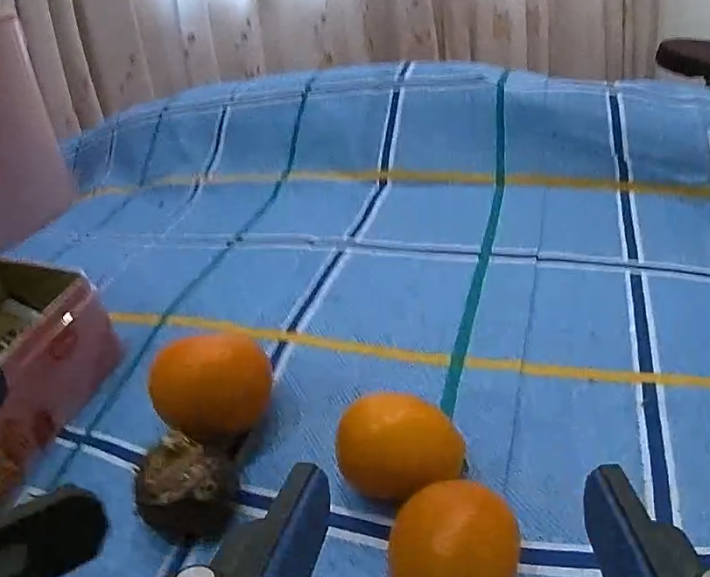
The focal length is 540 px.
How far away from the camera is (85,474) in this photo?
0.193 metres

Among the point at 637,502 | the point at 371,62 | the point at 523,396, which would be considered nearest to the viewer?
the point at 637,502

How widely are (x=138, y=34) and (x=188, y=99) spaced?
66.6 centimetres

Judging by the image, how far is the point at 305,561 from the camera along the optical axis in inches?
3.67

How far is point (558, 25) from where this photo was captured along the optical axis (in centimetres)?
168.9

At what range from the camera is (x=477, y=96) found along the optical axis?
0.339m

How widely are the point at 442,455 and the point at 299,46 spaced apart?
48.69 inches

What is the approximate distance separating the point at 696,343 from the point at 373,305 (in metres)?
0.144

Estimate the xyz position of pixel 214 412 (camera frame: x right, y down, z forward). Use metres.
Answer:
(-0.050, 0.042, 0.178)

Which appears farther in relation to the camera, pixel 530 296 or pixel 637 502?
pixel 530 296

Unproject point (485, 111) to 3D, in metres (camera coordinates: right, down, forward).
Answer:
(0.082, -0.118, 0.334)

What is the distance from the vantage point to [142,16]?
944 mm

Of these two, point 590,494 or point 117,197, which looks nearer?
point 590,494

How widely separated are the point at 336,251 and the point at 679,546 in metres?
0.240

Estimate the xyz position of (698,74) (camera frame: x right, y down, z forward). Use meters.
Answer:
(1.141, -0.781, 1.480)

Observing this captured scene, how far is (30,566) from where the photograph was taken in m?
0.080

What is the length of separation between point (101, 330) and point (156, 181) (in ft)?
0.767

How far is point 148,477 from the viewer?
163 millimetres

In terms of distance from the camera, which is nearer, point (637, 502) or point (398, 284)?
point (637, 502)

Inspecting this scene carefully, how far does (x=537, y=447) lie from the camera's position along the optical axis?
0.165 meters

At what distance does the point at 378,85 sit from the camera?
37.9cm

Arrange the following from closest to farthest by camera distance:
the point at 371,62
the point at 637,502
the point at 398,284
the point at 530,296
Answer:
1. the point at 637,502
2. the point at 530,296
3. the point at 398,284
4. the point at 371,62

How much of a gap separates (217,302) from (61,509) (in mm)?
186
